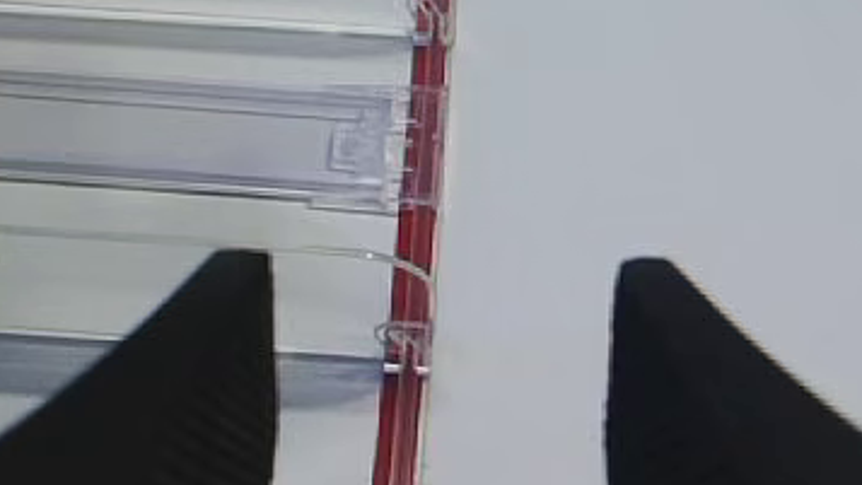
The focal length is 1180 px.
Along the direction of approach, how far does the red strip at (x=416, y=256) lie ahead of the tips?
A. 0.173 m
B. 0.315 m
A. 0.173 m
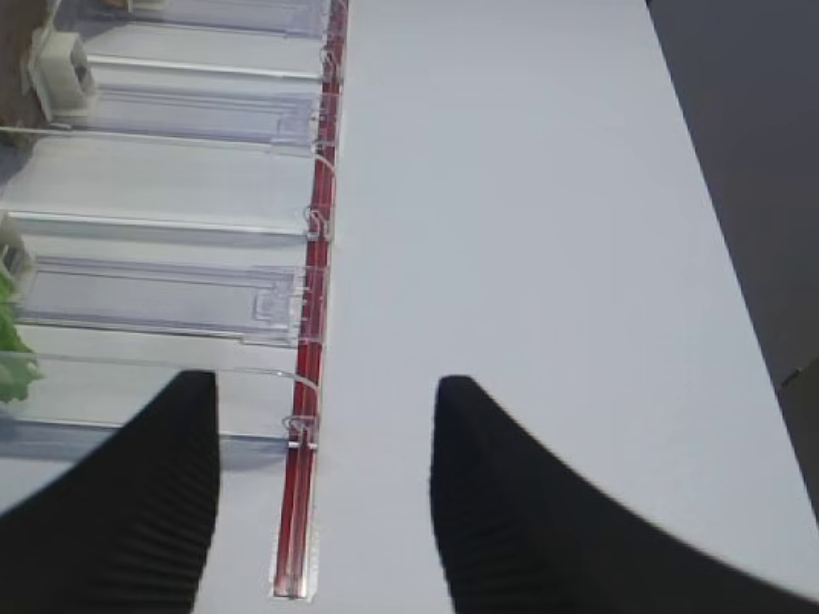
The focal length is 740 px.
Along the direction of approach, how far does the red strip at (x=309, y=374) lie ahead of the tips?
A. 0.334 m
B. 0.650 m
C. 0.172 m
C. 0.172 m
